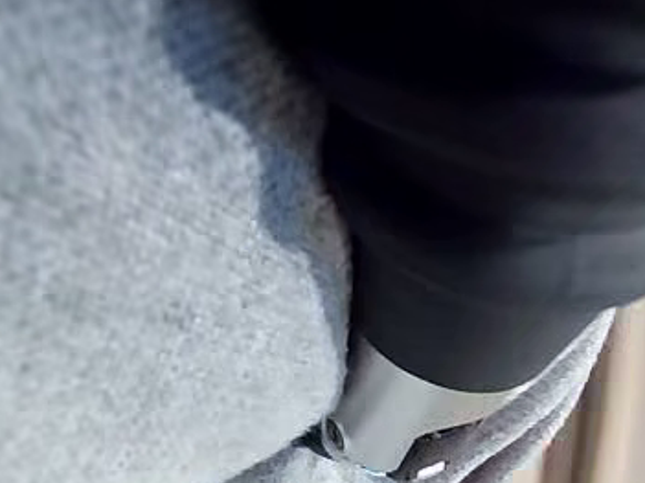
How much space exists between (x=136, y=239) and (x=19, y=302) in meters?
0.01

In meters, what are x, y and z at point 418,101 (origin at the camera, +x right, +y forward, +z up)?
(0.011, 0.067, 0.016)

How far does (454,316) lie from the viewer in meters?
0.08

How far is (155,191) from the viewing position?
6.1 centimetres

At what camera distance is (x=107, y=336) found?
61mm

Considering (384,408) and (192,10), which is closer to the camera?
(192,10)

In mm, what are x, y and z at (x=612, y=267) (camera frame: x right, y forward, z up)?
(39, 76, -4)

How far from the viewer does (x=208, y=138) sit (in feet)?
0.21

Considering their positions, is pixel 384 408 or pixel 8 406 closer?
pixel 8 406

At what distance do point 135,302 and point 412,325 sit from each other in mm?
36

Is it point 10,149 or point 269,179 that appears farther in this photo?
point 269,179

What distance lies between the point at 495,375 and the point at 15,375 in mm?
62

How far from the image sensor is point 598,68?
0.196 ft

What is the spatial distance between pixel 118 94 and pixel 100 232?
1.4cm

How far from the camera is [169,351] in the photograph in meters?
0.07

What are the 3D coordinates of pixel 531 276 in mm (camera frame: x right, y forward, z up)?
(27, 74, -5)

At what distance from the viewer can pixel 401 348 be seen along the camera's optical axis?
3.01 inches

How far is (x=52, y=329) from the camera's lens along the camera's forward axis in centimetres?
5.6

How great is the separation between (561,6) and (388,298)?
3.8 cm

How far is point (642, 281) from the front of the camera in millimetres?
80
